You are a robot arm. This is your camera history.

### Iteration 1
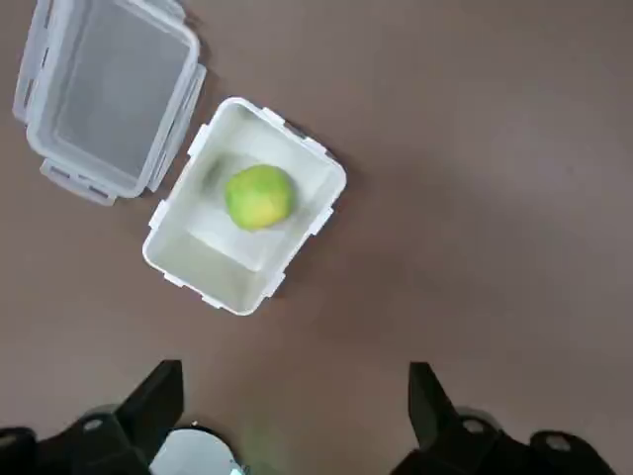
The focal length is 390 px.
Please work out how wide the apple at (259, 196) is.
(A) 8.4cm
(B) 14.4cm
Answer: A

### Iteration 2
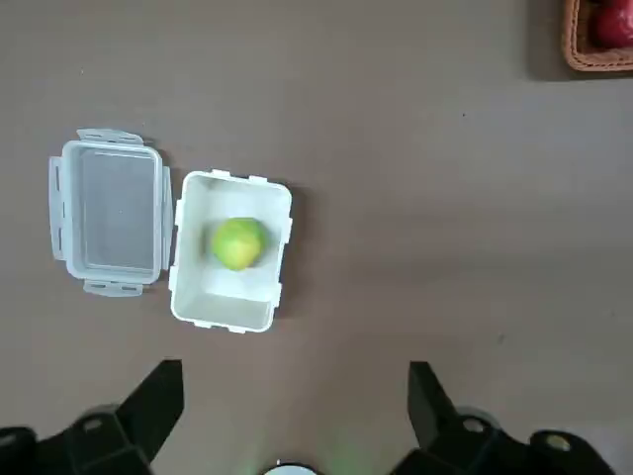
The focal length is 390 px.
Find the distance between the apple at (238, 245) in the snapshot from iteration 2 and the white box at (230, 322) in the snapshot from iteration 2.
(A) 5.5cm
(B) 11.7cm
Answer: B
